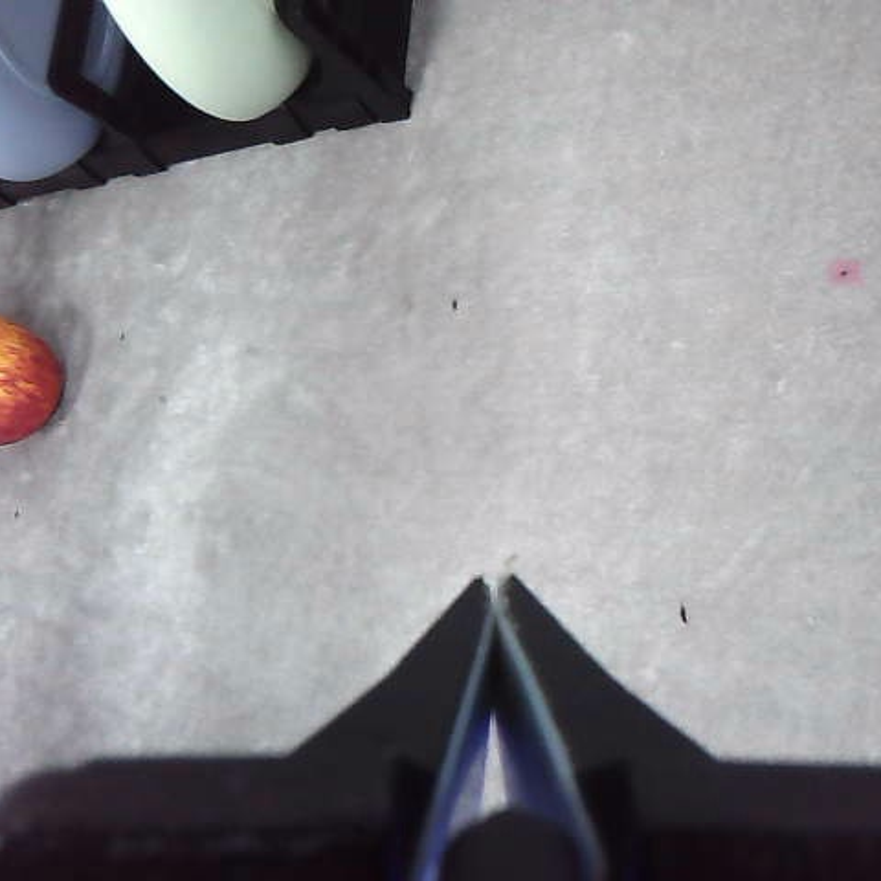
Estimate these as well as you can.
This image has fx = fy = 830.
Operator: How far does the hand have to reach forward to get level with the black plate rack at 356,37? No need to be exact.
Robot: Roughly 28cm ahead of the tips.
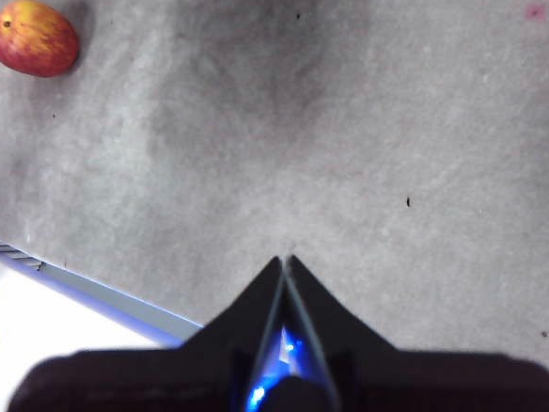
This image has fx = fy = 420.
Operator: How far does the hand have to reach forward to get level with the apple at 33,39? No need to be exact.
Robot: Roughly 31cm ahead of the tips.
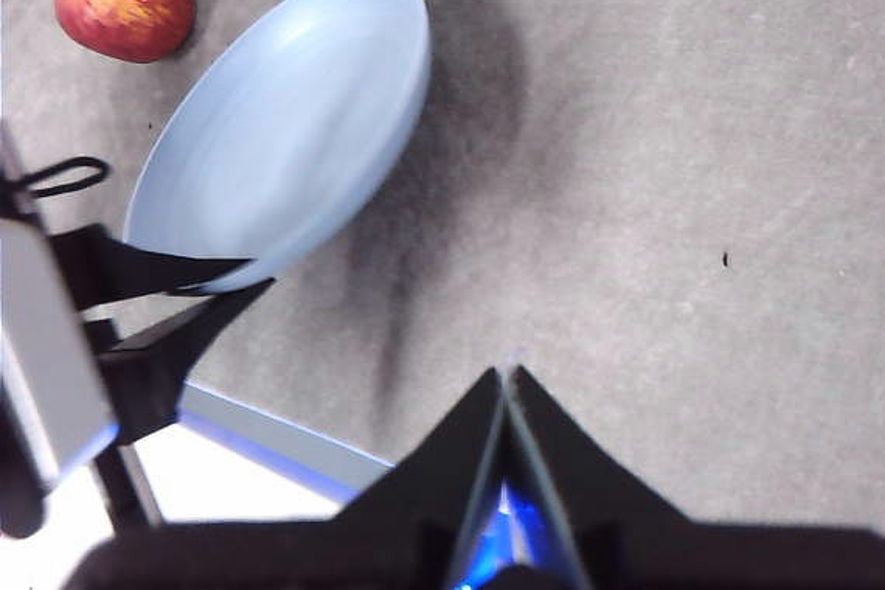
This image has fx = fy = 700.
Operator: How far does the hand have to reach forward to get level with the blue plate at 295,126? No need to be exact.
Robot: Roughly 25cm ahead of the tips.
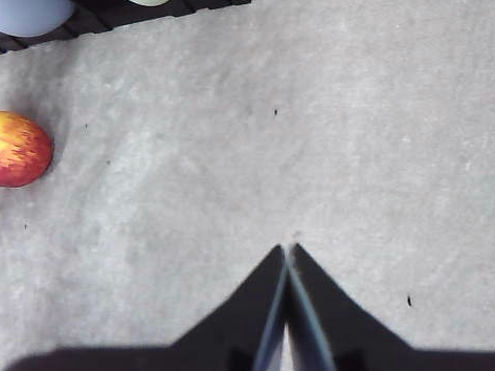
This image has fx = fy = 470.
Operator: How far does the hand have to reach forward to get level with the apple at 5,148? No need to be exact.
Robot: Roughly 29cm ahead of the tips.
